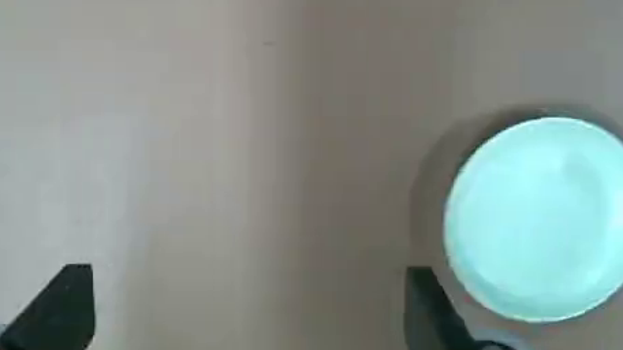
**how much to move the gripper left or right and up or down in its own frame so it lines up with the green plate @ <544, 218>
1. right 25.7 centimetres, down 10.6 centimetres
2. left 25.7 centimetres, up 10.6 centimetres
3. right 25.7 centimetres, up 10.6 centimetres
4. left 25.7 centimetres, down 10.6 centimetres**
1

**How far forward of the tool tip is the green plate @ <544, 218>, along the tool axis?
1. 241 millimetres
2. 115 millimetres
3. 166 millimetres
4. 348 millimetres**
4

